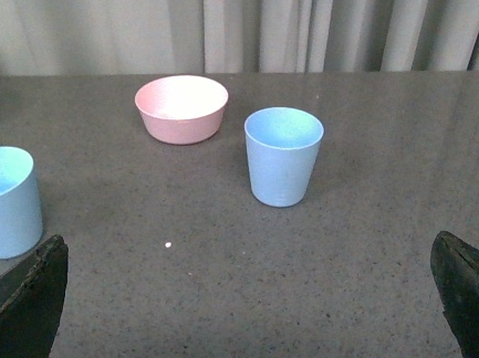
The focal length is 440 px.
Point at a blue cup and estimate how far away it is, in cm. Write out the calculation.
Location: (283, 136)
Opposite edges: (263, 201), (290, 108)
Size in the image = sqrt((290 - 263)**2 + (201 - 108)**2) = 97 px
Physical size ~ 10.2 cm
Depth = focal length * physical size / size in the image = 440 * 10.2 / 97 = 46.3 cm
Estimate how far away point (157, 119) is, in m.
0.541
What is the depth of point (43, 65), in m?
0.744
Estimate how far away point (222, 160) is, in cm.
52.8
